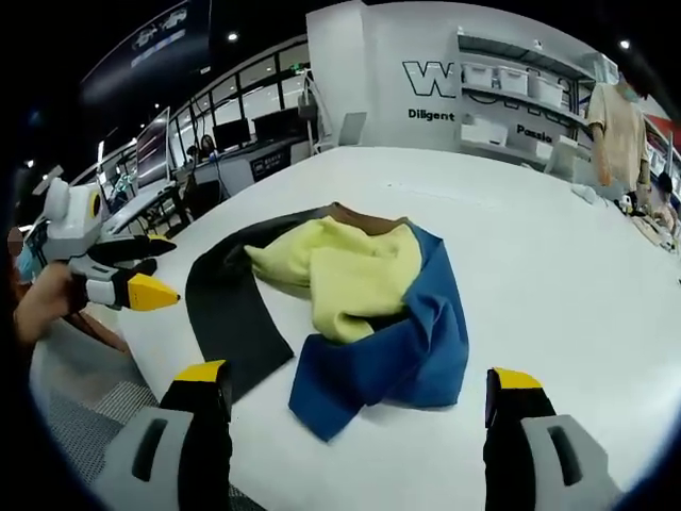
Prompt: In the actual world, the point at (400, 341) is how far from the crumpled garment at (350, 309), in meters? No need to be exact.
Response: 0.04 m

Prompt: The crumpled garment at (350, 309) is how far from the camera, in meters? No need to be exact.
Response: 0.16 m

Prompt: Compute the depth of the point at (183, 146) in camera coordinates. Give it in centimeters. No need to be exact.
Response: 381 cm

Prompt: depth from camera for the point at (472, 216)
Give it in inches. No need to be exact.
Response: 15 in

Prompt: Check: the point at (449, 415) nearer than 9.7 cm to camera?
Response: No

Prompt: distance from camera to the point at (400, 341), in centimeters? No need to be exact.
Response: 14 cm

